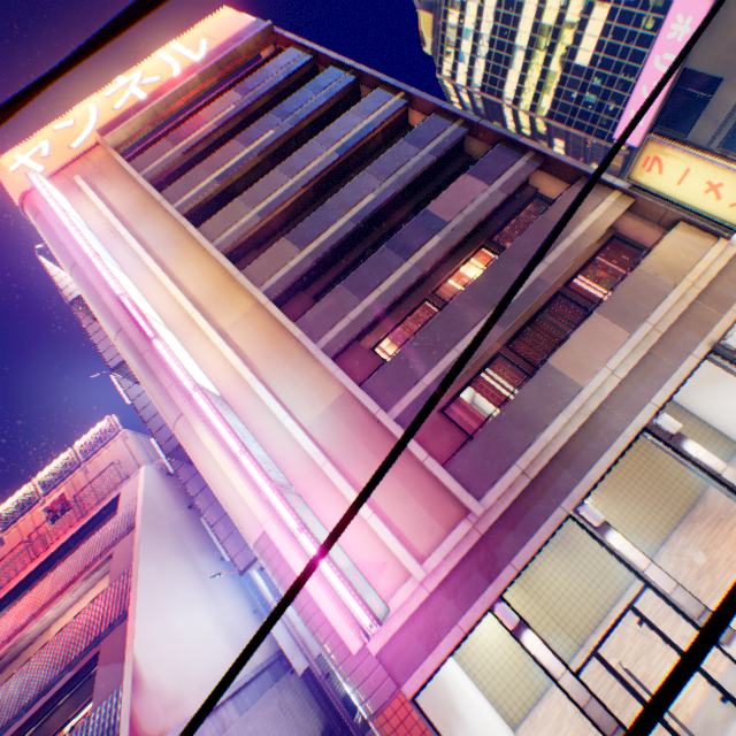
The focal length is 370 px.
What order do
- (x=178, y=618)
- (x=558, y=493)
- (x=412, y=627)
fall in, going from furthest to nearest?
(x=178, y=618) → (x=558, y=493) → (x=412, y=627)

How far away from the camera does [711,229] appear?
10.3 metres

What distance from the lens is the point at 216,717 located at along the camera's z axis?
969 cm

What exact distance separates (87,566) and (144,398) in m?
6.25

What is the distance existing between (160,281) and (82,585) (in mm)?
11648

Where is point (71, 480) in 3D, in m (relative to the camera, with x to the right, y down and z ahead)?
(-14.58, 5.52, 18.12)

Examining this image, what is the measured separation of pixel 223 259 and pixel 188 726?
13669 millimetres

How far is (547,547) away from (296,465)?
11159mm

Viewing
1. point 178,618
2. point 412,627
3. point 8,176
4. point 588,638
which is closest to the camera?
point 412,627

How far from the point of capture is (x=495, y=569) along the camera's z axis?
27.3ft

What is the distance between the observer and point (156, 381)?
1193 centimetres

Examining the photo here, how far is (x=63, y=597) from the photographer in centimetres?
1293

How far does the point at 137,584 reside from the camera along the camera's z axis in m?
11.0

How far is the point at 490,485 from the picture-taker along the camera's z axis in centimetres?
883

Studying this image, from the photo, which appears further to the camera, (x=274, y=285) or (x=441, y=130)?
(x=441, y=130)

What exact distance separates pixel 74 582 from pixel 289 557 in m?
10.2

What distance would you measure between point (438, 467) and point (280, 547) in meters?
4.34

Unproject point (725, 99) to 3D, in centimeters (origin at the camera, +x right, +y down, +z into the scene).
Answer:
(1535, -1154, 1582)

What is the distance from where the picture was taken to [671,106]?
18.0 m

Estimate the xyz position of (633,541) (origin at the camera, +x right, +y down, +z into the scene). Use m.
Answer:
(10.25, 6.69, 14.23)

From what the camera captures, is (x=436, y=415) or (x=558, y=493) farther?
(x=436, y=415)

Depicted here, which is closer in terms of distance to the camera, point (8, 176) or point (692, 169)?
point (692, 169)

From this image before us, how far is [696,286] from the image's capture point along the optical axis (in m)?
9.95
